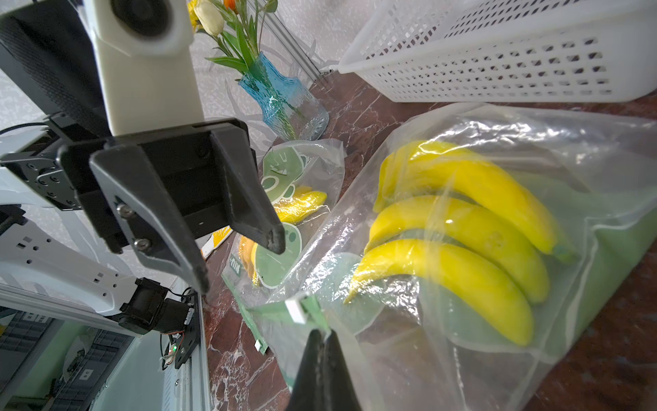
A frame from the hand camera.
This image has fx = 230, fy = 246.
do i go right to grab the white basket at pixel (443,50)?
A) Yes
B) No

A

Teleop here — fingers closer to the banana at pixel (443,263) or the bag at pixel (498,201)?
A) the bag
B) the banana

B

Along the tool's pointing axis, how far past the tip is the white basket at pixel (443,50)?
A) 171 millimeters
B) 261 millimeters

A

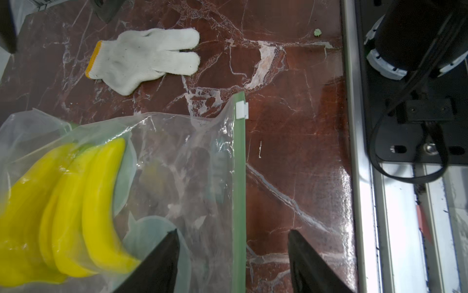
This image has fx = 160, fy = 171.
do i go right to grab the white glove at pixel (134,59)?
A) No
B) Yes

A

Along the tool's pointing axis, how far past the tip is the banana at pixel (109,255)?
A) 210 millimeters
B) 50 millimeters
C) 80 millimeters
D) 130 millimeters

B

